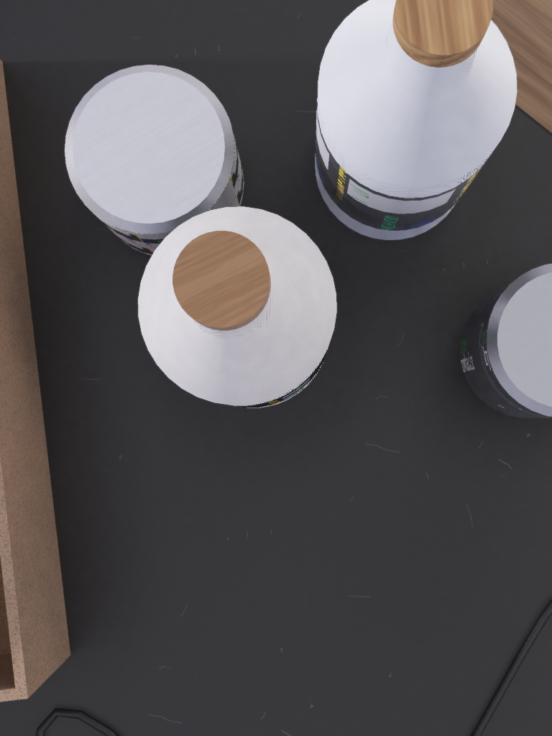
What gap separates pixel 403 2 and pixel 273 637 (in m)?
0.386

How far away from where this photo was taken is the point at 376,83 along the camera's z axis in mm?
553

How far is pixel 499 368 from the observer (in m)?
0.657

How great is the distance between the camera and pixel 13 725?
777 millimetres

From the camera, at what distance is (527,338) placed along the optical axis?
25.83 inches

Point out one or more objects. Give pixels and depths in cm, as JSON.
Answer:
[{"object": "bottle", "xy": [410, 111], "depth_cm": 55.2}]

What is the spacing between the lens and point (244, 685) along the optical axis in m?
0.775

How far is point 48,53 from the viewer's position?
0.787 m

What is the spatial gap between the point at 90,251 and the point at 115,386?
69 mm

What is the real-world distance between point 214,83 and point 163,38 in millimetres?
34

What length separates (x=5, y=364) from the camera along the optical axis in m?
0.697

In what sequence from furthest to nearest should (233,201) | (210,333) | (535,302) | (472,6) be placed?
(233,201), (535,302), (210,333), (472,6)

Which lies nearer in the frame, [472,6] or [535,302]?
[472,6]

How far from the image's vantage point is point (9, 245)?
2.442ft

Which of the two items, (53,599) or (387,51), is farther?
(53,599)

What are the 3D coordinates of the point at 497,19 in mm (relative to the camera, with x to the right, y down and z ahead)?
(213, -335, 1500)

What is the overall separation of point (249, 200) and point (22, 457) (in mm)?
176

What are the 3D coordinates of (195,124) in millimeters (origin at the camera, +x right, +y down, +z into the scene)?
(-35, -105, 674)
